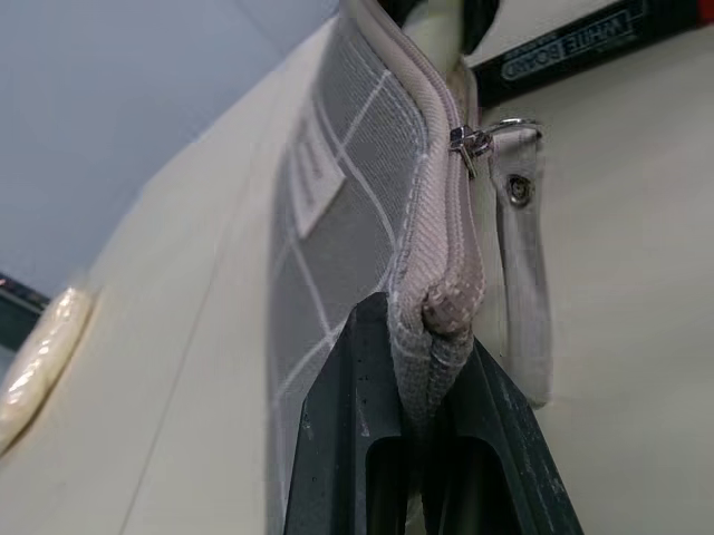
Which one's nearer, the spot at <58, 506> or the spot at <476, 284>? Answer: the spot at <476, 284>
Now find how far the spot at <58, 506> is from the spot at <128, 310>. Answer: around 18.7 centimeters
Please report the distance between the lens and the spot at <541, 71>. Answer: around 18.9 centimeters
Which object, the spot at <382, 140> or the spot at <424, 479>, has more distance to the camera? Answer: the spot at <382, 140>
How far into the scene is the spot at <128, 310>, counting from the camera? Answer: around 41.7 centimeters
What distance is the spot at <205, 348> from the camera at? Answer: around 26.4 centimeters
